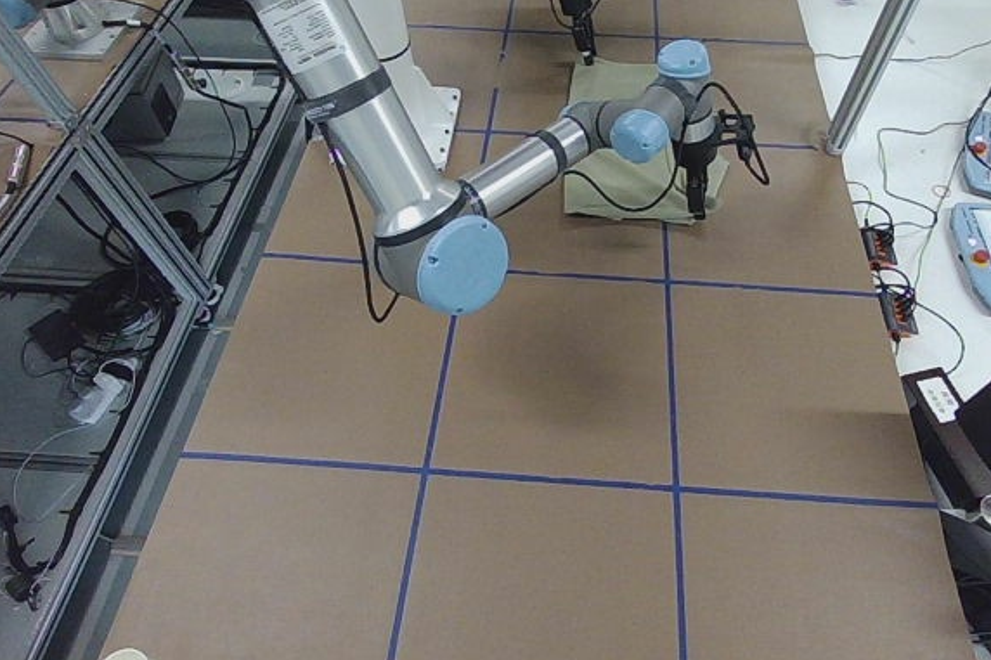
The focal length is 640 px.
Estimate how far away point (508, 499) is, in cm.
99.3
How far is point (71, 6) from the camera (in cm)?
166.4
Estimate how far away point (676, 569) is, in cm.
93.5
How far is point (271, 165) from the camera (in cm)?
253.6
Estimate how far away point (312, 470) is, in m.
1.02
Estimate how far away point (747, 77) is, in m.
1.59
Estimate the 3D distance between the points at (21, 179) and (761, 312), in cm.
159.2
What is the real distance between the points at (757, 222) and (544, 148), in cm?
56.6
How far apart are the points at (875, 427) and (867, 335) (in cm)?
18.0
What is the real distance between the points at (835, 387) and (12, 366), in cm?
228.6
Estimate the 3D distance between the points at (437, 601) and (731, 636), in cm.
41.5
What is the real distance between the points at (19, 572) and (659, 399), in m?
1.66
